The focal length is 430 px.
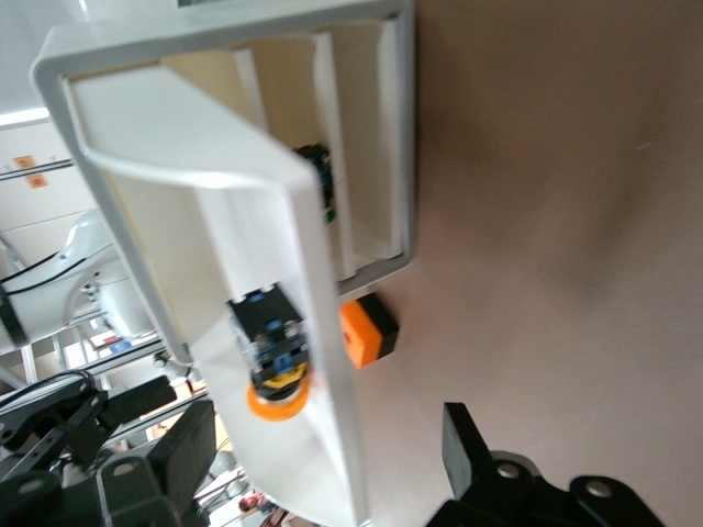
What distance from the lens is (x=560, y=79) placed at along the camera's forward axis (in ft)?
0.902

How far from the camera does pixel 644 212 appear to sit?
258 mm

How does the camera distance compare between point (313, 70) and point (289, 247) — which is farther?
point (313, 70)

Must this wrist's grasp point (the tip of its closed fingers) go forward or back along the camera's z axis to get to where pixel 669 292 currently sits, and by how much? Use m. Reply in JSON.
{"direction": "forward", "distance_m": 0.097}

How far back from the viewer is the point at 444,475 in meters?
0.648

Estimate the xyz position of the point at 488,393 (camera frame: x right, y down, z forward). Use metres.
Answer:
(0.148, 0.140, 0.472)

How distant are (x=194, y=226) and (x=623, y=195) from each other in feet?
1.110

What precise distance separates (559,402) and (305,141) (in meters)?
0.343

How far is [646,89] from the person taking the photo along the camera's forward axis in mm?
234

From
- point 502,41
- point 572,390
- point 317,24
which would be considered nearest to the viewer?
point 502,41

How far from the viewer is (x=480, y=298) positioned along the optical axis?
0.426 metres

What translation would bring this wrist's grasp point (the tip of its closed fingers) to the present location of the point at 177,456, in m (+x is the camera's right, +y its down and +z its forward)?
(-0.040, -0.009, -0.044)

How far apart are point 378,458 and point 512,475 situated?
896 mm

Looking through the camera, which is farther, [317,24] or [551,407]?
[551,407]

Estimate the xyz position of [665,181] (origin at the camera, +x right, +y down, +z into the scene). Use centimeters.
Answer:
(17.8, -5.0, 24.2)

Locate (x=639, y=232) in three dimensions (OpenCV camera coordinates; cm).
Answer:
(17.8, -2.3, 26.4)

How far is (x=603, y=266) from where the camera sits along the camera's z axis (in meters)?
0.294

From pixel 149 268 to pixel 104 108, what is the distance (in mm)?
168

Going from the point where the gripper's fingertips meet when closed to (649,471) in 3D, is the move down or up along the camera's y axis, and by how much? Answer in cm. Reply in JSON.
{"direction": "down", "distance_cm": 9.1}

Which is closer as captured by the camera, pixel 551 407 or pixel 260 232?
pixel 260 232

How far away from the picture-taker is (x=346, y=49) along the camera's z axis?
14.58 inches

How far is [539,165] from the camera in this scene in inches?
12.26

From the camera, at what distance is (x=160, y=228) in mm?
367

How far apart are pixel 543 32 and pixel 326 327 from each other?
238 mm

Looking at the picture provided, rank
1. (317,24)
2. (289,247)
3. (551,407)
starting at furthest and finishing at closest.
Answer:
(551,407), (317,24), (289,247)

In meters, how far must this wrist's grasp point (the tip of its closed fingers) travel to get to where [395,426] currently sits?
0.639

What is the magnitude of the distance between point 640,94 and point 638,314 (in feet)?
0.459
